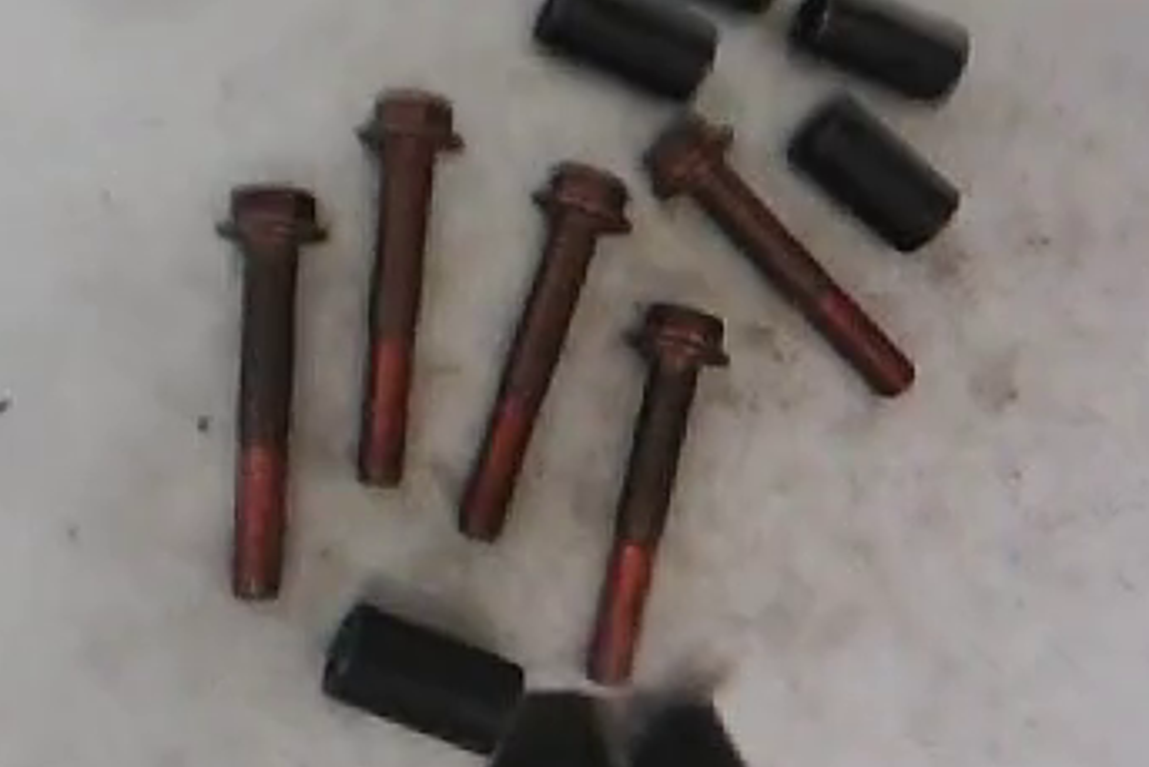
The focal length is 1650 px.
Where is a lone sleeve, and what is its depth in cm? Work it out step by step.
Pixel: (420, 674)
Edges: (405, 724), (440, 630)
Apparent size = √((440 - 405)² + (724 - 630)²) = 100 px
True size ≈ 1.8 cm
Depth = focal length × true size / apparent size = 1650 × 1.8 / 100 = 29.7 cm
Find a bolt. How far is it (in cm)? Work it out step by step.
Pixel: (654, 487)
Edges: (629, 678), (687, 310)
Apparent size = √((687 - 629)² + (678 - 310)²) = 373 px
True size ≈ 7.3 cm
Depth = focal length × true size / apparent size = 1650 × 7.3 / 373 = 32.3 cm
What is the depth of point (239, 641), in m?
0.304
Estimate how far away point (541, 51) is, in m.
0.334
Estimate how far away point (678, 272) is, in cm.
33.9
